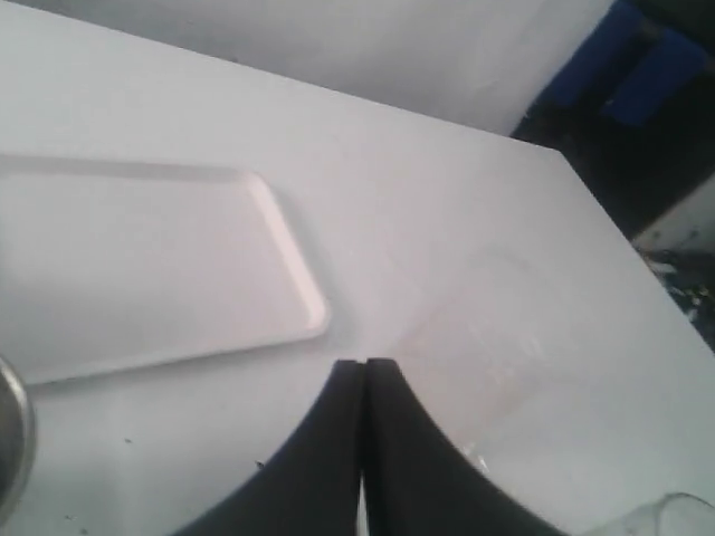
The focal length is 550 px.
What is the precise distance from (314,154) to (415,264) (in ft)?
0.572

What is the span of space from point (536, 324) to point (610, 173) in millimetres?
1753

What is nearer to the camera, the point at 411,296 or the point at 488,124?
the point at 411,296

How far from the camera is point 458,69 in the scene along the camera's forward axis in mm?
801

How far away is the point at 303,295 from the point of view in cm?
46.3

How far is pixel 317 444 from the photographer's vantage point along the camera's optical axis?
8.1 cm

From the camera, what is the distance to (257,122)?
619 millimetres

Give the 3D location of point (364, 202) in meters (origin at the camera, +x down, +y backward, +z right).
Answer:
(-0.046, -0.613, 0.009)

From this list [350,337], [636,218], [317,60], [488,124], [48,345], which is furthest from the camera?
[636,218]

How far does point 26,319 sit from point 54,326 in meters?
0.016

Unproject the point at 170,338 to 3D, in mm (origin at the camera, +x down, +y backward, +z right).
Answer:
(66, -381, -128)

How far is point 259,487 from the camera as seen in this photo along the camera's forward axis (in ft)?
0.230

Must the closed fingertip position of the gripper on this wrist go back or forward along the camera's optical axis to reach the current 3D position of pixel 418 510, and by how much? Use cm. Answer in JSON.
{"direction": "back", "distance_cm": 5.5}

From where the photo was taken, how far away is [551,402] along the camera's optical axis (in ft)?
1.724

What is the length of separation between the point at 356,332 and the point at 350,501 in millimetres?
406

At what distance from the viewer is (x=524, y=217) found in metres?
0.783

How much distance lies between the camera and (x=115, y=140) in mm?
490

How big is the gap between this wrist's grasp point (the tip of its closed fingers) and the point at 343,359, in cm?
32.6

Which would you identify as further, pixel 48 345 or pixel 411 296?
pixel 411 296

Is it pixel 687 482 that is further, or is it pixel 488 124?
pixel 488 124

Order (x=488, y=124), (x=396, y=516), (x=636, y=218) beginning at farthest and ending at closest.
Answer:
(x=636, y=218) > (x=488, y=124) > (x=396, y=516)

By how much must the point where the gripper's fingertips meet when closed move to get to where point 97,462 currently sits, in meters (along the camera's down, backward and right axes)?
(0.089, -0.186, -0.144)

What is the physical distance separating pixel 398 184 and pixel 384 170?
26 mm

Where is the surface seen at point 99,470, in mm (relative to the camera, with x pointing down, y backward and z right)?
(124, -304, -140)

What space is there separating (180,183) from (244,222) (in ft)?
0.212

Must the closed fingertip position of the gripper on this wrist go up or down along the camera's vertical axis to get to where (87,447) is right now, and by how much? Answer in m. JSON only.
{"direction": "down", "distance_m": 0.081}

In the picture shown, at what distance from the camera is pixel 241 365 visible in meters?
0.392
